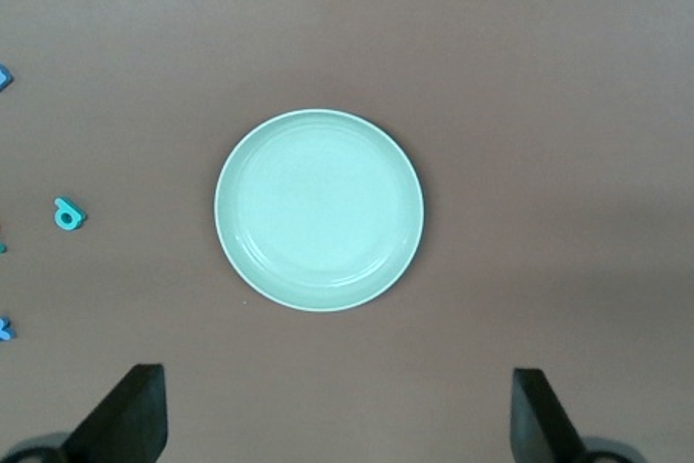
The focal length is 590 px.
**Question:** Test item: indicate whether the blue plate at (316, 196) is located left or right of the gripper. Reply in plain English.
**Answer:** Confirmed: left.

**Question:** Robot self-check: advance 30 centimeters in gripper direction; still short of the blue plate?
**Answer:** Yes.

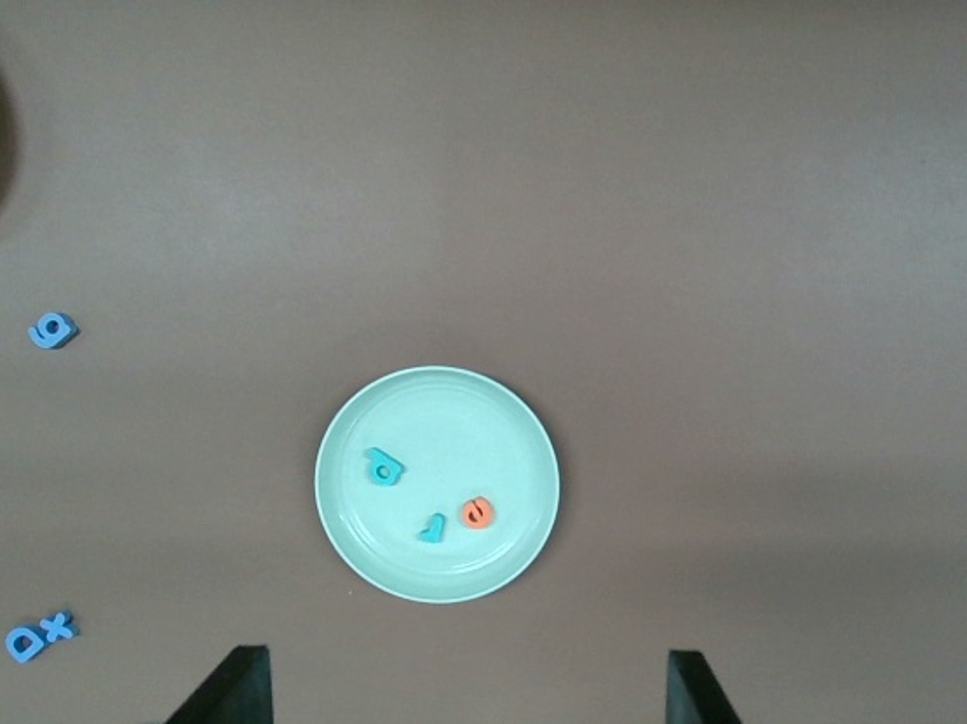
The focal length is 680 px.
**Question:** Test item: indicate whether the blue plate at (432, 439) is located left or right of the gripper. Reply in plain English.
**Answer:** Confirmed: left.

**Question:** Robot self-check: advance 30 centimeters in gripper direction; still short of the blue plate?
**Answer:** Yes.

